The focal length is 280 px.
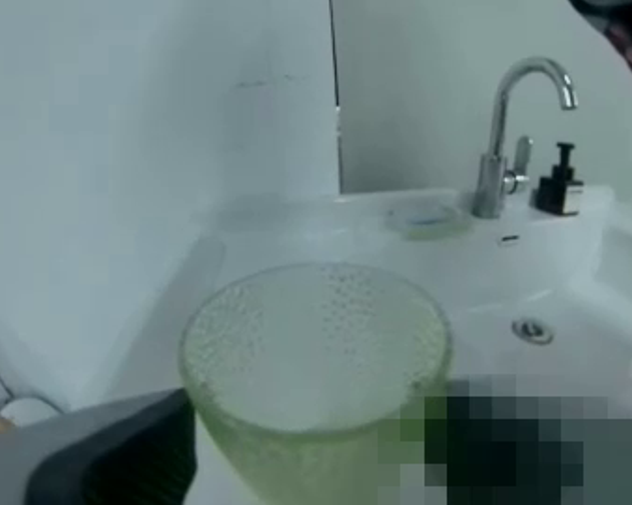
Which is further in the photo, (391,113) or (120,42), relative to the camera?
(391,113)

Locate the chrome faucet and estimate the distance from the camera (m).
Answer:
(490, 184), 0.461 m

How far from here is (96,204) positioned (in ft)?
1.453

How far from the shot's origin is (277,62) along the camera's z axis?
43.7cm

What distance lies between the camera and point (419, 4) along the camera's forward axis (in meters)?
0.575

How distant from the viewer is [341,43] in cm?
58.2

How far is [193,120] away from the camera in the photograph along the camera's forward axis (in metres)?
0.440

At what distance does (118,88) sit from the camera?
39.4 cm

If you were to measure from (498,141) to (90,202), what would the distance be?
751mm

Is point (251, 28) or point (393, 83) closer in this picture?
point (251, 28)

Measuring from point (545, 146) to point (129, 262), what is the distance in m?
1.170

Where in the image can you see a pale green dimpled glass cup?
(316, 373)

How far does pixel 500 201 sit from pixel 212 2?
62.8 cm

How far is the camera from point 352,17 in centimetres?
56.5

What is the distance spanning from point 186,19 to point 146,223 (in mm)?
382

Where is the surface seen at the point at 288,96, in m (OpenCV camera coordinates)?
(-0.045, -0.277, 0.460)

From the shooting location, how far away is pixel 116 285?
49.3 cm

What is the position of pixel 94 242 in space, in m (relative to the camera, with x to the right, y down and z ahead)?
(-0.435, -0.020, 0.463)
